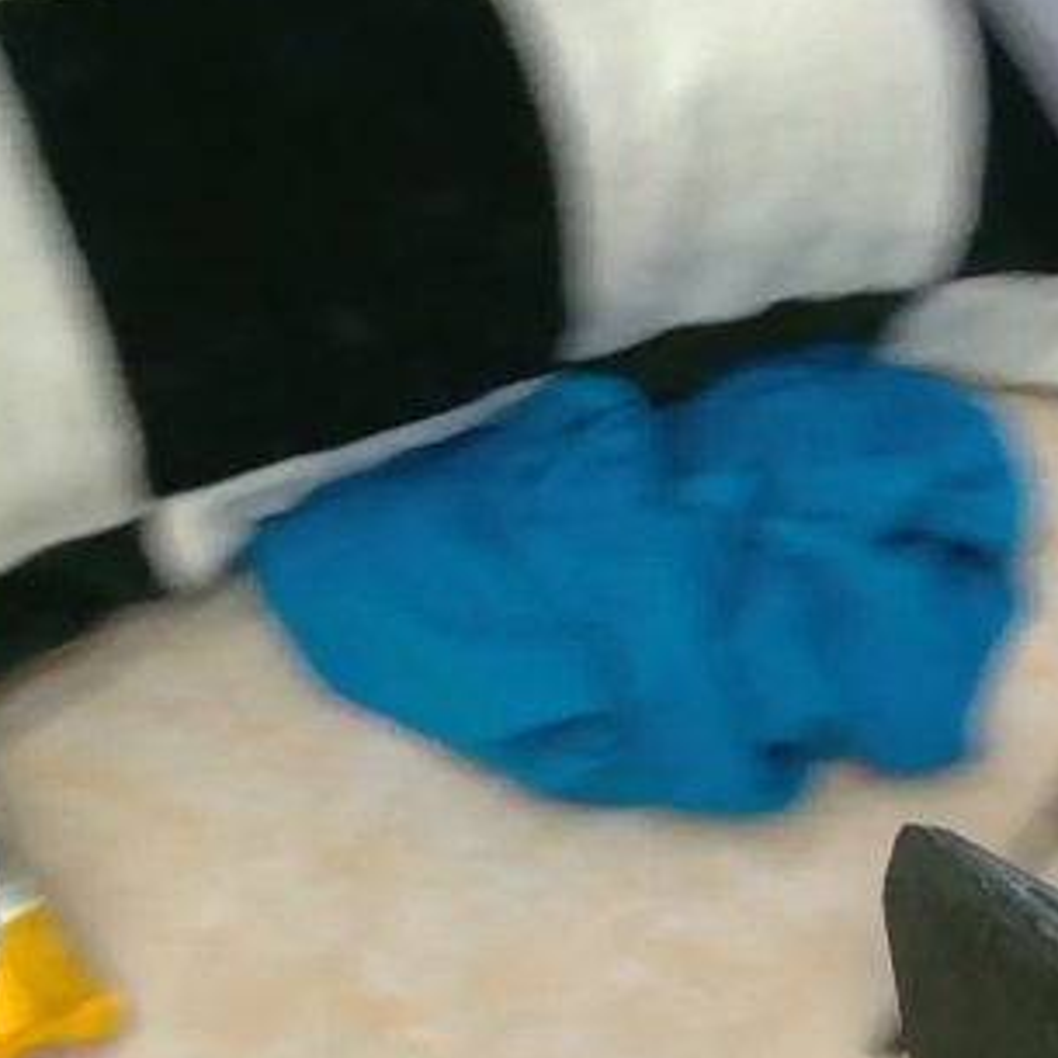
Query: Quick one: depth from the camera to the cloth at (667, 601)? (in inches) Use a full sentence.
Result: The cloth at (667, 601) is at a depth of 18 in.
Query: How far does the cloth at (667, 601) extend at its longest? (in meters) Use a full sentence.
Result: The length of the cloth at (667, 601) is about 0.25 m.
